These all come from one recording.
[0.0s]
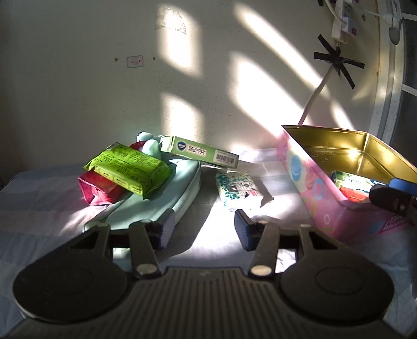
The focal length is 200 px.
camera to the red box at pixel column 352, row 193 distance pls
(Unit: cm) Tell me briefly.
Roughly 25 cm from the viewpoint.

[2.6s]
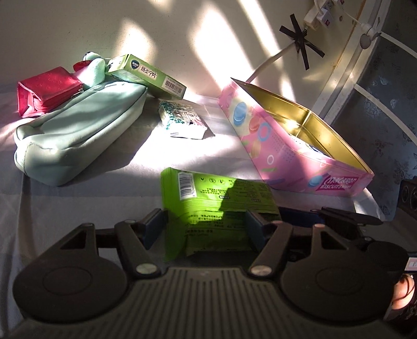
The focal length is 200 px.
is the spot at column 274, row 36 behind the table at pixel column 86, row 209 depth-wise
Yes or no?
Yes

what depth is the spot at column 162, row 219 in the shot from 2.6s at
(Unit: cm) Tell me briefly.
13 cm.

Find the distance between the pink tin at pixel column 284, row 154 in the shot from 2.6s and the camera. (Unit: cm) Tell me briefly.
Depth: 23 cm.

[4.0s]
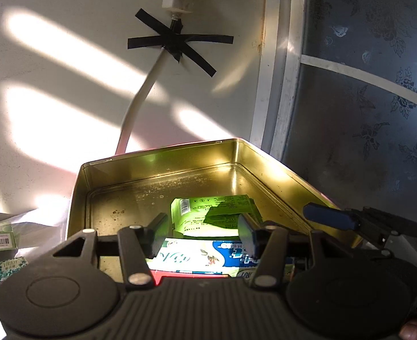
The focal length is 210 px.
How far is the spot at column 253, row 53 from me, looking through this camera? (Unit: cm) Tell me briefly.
That's 46 cm.

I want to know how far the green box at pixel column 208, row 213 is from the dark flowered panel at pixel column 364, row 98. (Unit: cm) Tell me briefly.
Approximately 41 cm.

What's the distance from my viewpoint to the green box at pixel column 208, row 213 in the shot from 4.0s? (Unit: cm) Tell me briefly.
I'd estimate 29 cm.

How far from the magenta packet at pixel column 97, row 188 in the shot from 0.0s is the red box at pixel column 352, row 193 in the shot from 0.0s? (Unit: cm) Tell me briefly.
Straight line: 40 cm.

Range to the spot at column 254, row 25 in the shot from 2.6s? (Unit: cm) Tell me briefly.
Maybe 37 cm.

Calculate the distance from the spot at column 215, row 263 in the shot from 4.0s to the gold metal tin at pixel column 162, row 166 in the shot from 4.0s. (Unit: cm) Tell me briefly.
Straight line: 23 cm.

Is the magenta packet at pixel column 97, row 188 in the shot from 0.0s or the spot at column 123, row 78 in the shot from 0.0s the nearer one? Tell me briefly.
That would be the magenta packet at pixel column 97, row 188 in the shot from 0.0s.

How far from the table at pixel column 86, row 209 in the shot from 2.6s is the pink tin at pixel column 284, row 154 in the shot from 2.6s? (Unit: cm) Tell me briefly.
It comes to 22 cm.

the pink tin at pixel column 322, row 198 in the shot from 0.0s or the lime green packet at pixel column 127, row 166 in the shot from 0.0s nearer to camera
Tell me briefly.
The pink tin is nearer the lens.

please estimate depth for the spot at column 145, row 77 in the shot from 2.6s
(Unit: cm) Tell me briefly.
About 25 cm from the camera.

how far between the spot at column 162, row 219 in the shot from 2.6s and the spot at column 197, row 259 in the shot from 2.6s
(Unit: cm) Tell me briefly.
5 cm or so.

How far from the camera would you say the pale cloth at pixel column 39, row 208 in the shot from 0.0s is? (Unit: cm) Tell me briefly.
26 cm or so.

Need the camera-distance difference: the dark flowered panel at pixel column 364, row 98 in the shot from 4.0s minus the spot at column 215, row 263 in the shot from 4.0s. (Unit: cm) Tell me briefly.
It's 15 cm deeper.

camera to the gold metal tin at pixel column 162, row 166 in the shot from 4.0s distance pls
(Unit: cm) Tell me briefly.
39 cm from the camera.

